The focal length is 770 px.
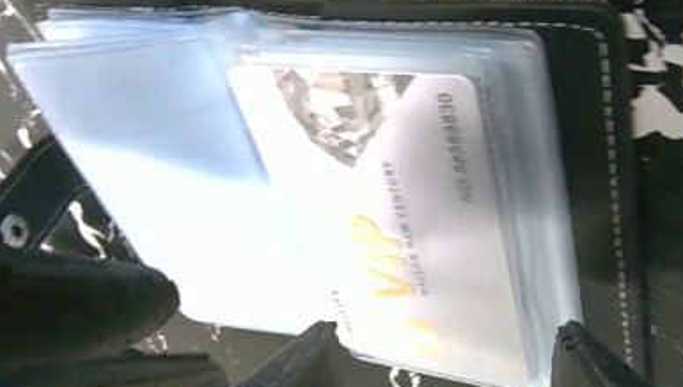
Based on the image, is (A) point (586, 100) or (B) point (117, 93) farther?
(B) point (117, 93)

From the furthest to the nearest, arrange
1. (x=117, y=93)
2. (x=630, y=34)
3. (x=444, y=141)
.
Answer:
(x=117, y=93) → (x=444, y=141) → (x=630, y=34)

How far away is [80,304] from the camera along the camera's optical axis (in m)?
0.160

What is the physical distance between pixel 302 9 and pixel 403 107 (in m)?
0.030

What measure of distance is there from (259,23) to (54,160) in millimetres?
107

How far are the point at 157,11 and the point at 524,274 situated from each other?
101 mm

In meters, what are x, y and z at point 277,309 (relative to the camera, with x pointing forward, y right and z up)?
(0.225, -0.018, -0.034)

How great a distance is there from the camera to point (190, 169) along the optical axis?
20.2 centimetres

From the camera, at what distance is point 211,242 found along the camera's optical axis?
0.715 ft

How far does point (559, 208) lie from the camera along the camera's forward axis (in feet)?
0.487

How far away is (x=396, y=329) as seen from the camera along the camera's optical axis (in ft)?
0.635

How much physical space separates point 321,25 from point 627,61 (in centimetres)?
5.9

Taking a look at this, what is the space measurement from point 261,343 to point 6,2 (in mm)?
131

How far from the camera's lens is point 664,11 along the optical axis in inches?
4.56

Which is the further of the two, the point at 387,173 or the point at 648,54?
the point at 387,173

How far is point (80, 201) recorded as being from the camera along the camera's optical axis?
27.5cm

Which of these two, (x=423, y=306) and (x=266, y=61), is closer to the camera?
(x=266, y=61)

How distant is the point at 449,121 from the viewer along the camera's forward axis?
0.460 ft

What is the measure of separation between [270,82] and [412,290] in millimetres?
57

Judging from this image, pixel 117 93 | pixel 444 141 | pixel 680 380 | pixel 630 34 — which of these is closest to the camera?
pixel 630 34

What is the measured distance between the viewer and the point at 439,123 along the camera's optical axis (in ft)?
0.467

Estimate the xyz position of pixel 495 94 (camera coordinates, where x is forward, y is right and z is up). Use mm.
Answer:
(133, 27, 17)

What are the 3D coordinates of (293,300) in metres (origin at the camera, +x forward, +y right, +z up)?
(0.217, -0.013, -0.030)
